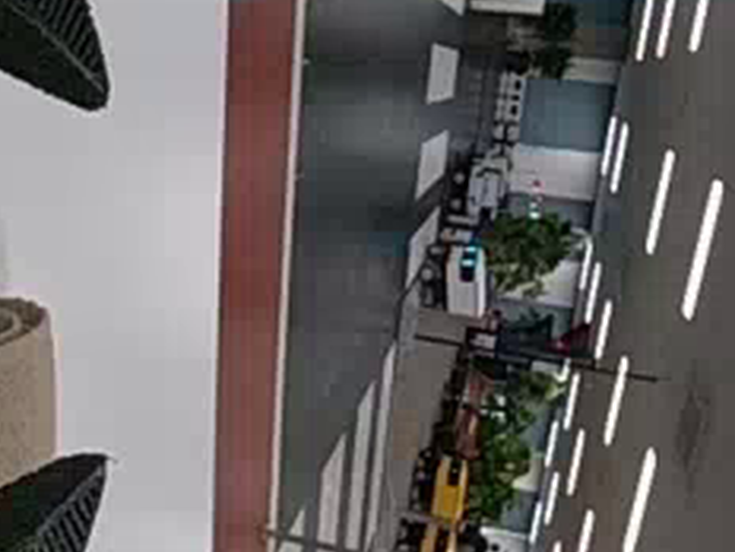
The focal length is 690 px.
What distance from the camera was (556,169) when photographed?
13.74 meters

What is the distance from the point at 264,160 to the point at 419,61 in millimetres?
3402

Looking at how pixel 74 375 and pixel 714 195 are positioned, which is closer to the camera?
pixel 74 375

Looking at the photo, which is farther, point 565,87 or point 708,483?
point 565,87

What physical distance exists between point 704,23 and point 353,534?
652.6 centimetres

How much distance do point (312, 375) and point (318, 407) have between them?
0.35 metres

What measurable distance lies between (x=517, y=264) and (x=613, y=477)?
298.4 centimetres

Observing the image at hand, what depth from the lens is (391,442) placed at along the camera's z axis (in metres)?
7.37

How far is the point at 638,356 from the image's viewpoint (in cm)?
833.8

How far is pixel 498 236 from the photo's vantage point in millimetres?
9563

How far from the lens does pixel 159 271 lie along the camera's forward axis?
1.643ft

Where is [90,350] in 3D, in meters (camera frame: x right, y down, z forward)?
(-0.176, 0.047, 0.440)

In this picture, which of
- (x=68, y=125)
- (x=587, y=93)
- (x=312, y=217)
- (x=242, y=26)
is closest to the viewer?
(x=68, y=125)

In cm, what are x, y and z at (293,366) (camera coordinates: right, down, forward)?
(-40.9, 49.9, 380.3)

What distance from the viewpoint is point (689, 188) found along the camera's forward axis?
703.4 centimetres

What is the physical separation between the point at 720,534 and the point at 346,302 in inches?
118.78

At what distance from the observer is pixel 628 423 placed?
8107 millimetres

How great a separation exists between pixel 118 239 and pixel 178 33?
0.480ft

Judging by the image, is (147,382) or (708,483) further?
(708,483)

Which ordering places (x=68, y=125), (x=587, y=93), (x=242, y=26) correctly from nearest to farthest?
(x=68, y=125), (x=242, y=26), (x=587, y=93)

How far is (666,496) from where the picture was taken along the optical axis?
19.825ft

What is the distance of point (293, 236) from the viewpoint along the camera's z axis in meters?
3.52

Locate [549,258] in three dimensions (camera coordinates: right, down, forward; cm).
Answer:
(255.8, -24.5, 958.8)
